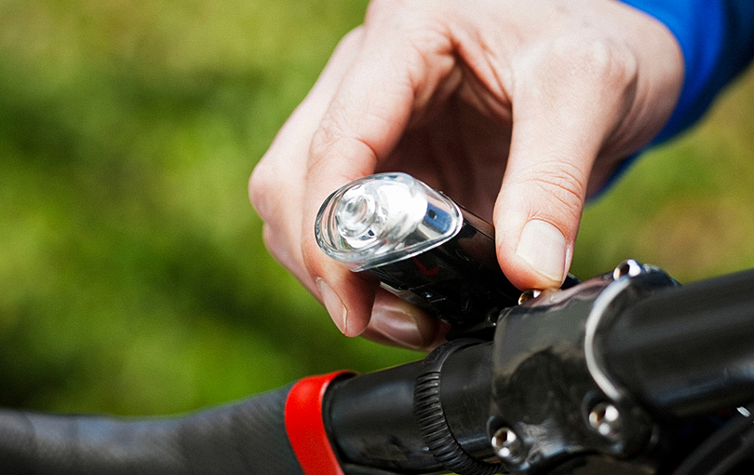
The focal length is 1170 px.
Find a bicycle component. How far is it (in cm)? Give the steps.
Position in the image: (417, 248)
Edges: (331, 196), (514, 304)
Size in the image = √((514 − 331)² + (304 − 196)²) = 212 px
Physical size ≈ 5.6 cm
Distance from the camera = focal length × physical size ÷ size in the image = 1170 × 5.6 ÷ 212 = 30.9 cm
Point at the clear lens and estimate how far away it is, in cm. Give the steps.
Position in the image: (383, 220)
Edges: (315, 231), (460, 210)
Size in the image = √((460 − 315)² + (231 − 210)²) = 147 px
Physical size ≈ 3.8 cm
Distance from the camera = focal length × physical size ÷ size in the image = 1170 × 3.8 ÷ 147 = 30.2 cm
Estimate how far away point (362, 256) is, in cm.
30.7
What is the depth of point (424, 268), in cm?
31.3
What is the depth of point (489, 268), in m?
0.327
